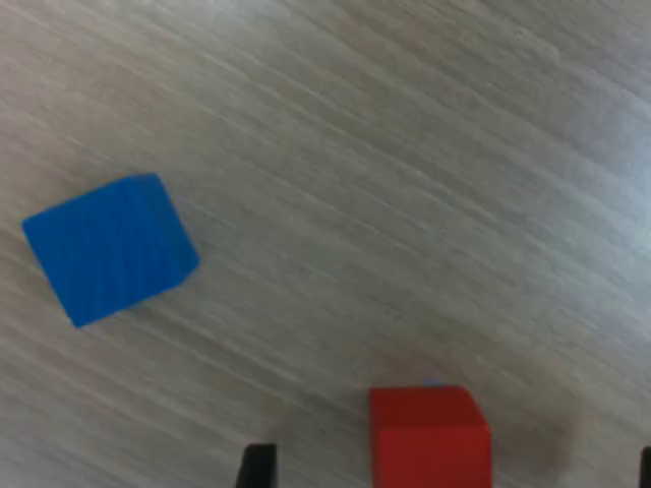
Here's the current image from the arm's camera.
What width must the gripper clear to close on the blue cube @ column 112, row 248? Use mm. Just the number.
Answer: 32
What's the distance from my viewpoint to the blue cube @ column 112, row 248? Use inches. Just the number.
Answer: 5.1
